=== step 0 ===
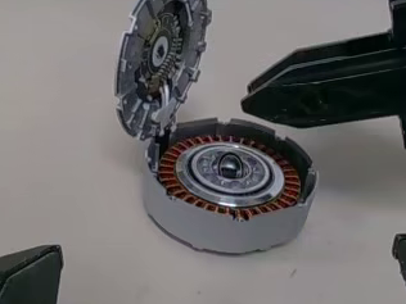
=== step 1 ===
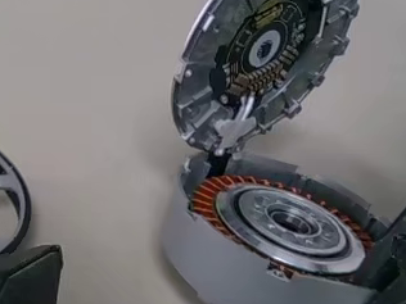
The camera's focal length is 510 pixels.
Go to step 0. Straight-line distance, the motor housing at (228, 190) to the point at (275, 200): 23 mm.
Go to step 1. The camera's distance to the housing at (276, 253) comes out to 170 mm.
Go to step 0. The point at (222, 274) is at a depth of 221 mm.
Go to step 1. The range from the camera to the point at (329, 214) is 199 mm.
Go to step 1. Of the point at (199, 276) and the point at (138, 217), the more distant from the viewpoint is the point at (138, 217).
